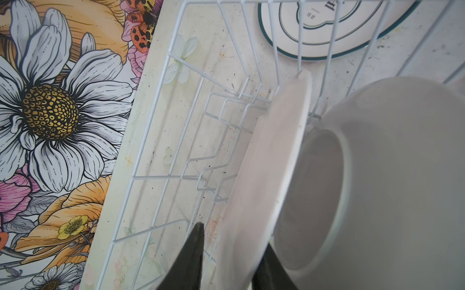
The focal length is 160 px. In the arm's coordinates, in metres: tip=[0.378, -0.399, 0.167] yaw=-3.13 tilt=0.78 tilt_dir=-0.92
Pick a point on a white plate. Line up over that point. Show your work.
White plate: pixel (360, 13)
Going straight down, the gripper lands at: (228, 231)
Error right in the picture ≈ 0.100 m
Error up in the picture ≈ 0.194 m
Picture right, in the arm's axes = (cos(yaw), sin(yaw)) = (cos(-3.13), sin(-3.13)) = (-1.000, -0.012)
Picture up, in the arm's axes = (-sin(yaw), cos(yaw)) = (0.012, -1.000)
Move = error right · picture right + error up · picture up = 0.100 · (-1.000, -0.012) + 0.194 · (0.012, -1.000) = (-0.098, -0.195) m
New position = tip + move = (0.378, -0.399) + (-0.098, -0.195) = (0.280, -0.594) m
Distance to move = √((-0.098)² + (-0.195)²) = 0.218 m
Lined up before moving (within 0.02 m)? 0.218 ≥ 0.02, so no
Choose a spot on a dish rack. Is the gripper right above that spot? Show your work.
Dish rack: pixel (184, 189)
Going straight down, the gripper lands at: (228, 231)
Error right in the picture ≈ -0.173 m
Error up in the picture ≈ -0.006 m (measured parallel to the ground, though from here the point appears above the landing spot)
Picture right, in the arm's axes = (cos(yaw), sin(yaw)) = (cos(-3.13), sin(-3.13)) = (-1.000, -0.012)
Picture up, in the arm's axes = (-sin(yaw), cos(yaw)) = (0.012, -1.000)
Move = error right · picture right + error up · picture up = -0.173 · (-1.000, -0.012) + (-0.006) · (0.012, -1.000) = (0.173, 0.008) m
New position = tip + move = (0.378, -0.399) + (0.173, 0.008) = (0.551, -0.391) m
Distance to move = √(0.173² + 0.008²) = 0.173 m
Lined up (within 0.02 m)? 0.173 ≥ 0.02, so no
